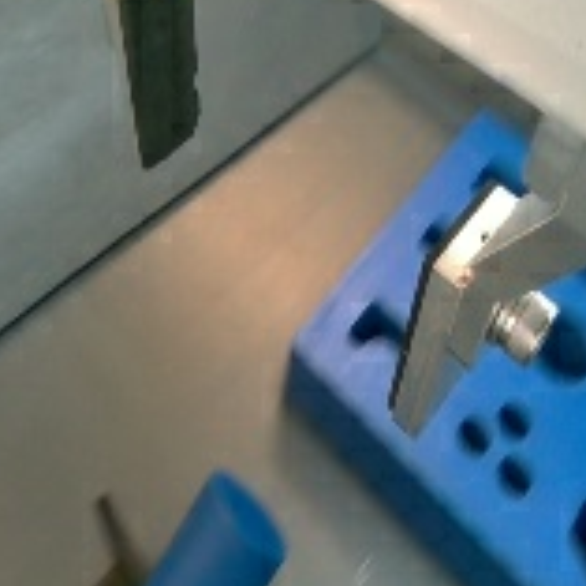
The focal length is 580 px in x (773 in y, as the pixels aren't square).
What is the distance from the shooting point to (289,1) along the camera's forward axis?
0.517 meters

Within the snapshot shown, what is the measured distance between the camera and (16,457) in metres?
0.344

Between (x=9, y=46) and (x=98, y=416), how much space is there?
0.194 m

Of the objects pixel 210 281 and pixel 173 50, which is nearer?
pixel 173 50

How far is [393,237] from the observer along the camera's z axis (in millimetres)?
398

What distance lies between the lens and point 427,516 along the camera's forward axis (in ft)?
1.083

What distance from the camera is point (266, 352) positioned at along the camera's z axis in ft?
1.319

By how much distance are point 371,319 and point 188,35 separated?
0.826 feet

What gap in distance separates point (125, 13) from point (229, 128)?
35.4 cm

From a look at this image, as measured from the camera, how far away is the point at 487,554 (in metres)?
0.307

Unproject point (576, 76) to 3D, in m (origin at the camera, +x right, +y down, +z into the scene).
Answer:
(0.035, -0.020, 0.077)

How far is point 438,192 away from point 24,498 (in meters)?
0.313

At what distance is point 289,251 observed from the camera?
0.446 meters

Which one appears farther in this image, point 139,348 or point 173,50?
point 139,348

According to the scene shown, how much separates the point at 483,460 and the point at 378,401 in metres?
0.062

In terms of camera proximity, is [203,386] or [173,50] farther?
[203,386]

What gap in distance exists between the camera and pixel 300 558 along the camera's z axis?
33.8 centimetres

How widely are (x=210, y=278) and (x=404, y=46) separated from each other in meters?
0.271

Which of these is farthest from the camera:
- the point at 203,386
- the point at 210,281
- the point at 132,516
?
the point at 210,281

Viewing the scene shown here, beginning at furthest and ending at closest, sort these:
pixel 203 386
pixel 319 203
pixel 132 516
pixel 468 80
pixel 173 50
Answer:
pixel 468 80
pixel 319 203
pixel 203 386
pixel 132 516
pixel 173 50

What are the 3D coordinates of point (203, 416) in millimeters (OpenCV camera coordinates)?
(-58, 60, 373)

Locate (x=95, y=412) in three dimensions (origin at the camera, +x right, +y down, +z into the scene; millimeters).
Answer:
(-128, 58, 365)

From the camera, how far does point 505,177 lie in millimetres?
439
